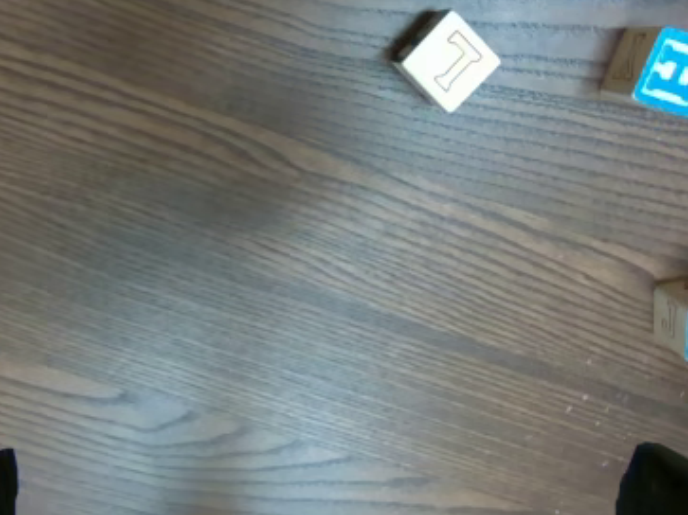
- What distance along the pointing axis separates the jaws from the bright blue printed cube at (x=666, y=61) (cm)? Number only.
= 19
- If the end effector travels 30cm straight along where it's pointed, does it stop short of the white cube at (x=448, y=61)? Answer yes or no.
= no
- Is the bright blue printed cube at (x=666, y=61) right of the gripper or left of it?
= right
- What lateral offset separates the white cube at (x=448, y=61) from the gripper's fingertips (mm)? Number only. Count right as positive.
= 64
